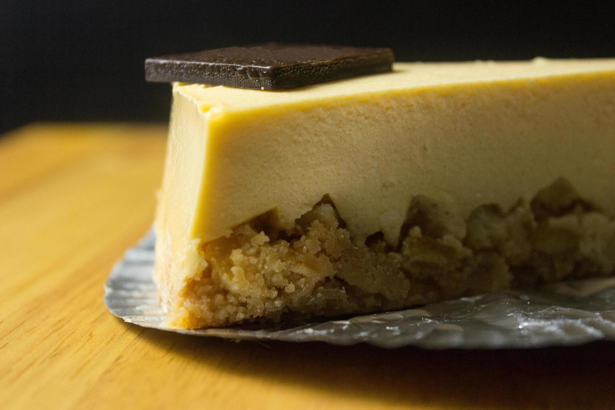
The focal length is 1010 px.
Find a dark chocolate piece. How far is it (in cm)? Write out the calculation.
Position in the image: (269, 65)
Edge pixels: (145, 70), (392, 61)
Size in pixels = sqrt((392 - 145)^2 + (70 - 61)^2) = 247 px
Real size: about 3.7 cm
Distance from the camera = focal length * real size / size in pixels = 1010 * 3.7 / 247 = 15.1 cm
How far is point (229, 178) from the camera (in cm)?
13.5
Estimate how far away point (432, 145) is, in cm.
14.8
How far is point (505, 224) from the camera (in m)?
0.156
